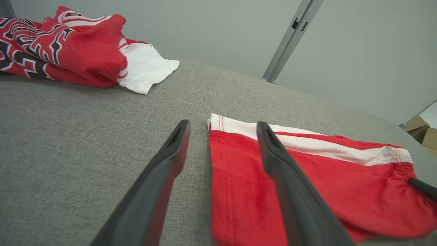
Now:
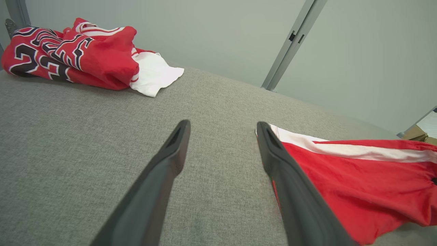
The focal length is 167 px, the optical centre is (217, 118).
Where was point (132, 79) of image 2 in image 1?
[120, 75]
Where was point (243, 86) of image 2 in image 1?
[244, 79]
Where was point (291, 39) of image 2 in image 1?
[293, 26]
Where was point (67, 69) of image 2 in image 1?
[44, 65]
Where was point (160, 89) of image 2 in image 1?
[153, 84]
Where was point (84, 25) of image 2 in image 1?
[67, 14]
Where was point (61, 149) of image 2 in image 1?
[39, 160]
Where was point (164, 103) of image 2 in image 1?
[157, 100]
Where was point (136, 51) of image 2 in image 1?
[125, 42]
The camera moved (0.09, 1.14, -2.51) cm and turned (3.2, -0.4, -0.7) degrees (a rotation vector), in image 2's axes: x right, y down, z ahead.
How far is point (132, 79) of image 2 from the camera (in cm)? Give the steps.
Match in image 1: (120, 75)
Lens distortion: small
Without the rotation = (120, 75) rotated by (-3.2, 0.4, 0.7) degrees = (123, 84)
Parallax in x = 123 - 132 = -9 px, too small to triangulate
Depth by eye ≈ 23.9 cm
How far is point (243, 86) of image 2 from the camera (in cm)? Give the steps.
Match in image 1: (244, 79)
Lens distortion: small
Without the rotation = (244, 79) rotated by (-3.2, 0.4, 0.7) degrees = (245, 89)
Parallax in y = 89 - 86 = 3 px, too small to triangulate
Depth by eye ≈ 40.9 cm
